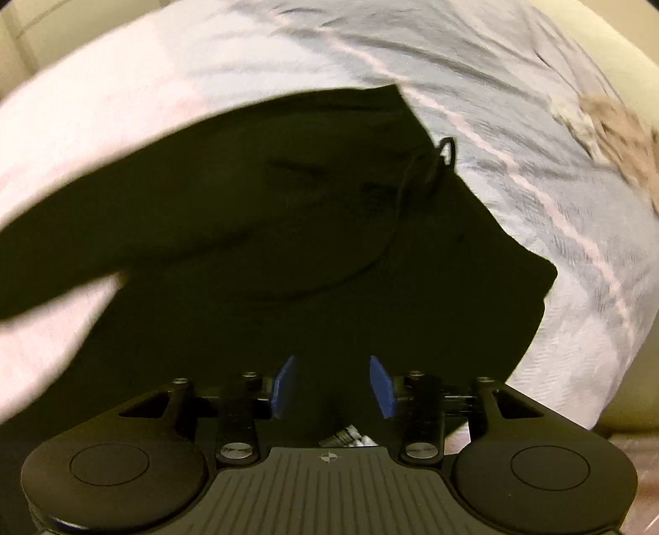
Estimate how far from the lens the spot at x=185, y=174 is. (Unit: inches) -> roughly 11.9 in
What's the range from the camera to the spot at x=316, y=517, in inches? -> roughly 1.5 in
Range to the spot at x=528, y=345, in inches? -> roughly 9.0 in
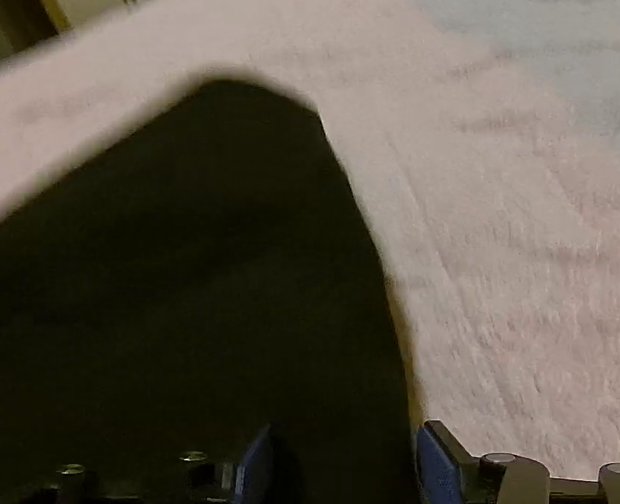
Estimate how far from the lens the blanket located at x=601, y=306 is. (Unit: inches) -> roughly 7.3 in
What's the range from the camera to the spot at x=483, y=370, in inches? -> roughly 7.3 in
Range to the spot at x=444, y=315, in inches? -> roughly 8.3 in
